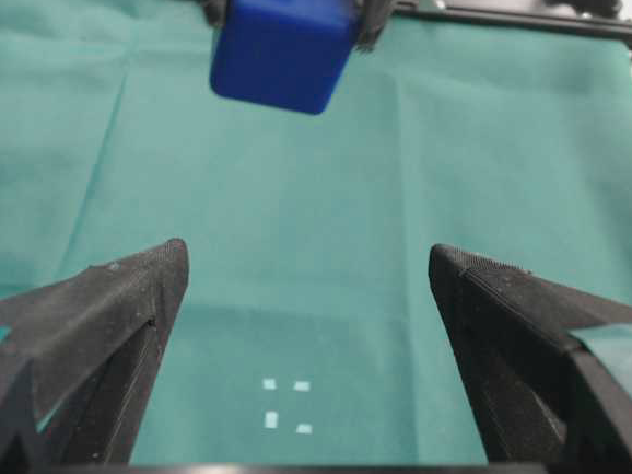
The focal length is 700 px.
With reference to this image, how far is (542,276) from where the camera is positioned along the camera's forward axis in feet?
1.659

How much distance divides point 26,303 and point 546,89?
60.2 cm

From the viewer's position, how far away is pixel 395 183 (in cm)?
54.6

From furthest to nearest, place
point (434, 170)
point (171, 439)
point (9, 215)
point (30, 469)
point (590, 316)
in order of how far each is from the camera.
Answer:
point (434, 170) > point (9, 215) > point (171, 439) > point (590, 316) > point (30, 469)

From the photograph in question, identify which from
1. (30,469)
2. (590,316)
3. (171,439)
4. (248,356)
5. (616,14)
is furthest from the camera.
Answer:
(616,14)

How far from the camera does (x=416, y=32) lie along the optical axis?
66.4cm

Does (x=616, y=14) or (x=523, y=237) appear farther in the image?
(x=616, y=14)

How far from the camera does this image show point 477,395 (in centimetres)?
13.7

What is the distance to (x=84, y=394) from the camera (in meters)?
0.128

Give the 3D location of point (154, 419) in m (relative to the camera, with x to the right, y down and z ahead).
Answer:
(-0.095, 0.108, 0.410)

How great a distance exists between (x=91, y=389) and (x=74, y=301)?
0.085 feet

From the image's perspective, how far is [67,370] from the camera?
9.6 centimetres

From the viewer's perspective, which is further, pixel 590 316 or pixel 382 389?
pixel 382 389

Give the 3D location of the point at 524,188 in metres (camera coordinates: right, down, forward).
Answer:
(0.166, -0.038, 0.558)

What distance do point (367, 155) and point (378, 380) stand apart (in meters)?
0.196

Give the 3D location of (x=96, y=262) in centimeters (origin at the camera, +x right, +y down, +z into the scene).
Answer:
(-14.9, 1.7, 47.2)

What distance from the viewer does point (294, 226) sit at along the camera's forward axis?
509mm

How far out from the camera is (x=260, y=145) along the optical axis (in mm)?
555

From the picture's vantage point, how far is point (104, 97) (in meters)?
0.569

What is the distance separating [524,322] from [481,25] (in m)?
0.622

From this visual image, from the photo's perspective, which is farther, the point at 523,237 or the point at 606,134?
the point at 606,134

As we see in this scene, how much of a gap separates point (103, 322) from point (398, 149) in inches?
18.82

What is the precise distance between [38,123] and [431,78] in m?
0.338
